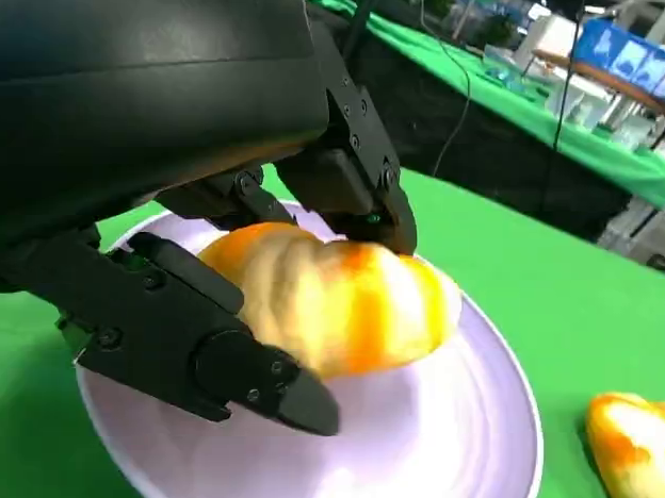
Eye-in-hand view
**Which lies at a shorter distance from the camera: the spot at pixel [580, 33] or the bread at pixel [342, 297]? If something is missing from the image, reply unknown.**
bread at pixel [342, 297]

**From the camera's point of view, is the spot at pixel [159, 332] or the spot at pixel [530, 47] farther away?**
spot at pixel [530, 47]

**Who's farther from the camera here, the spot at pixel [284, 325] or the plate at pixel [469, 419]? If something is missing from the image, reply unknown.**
plate at pixel [469, 419]

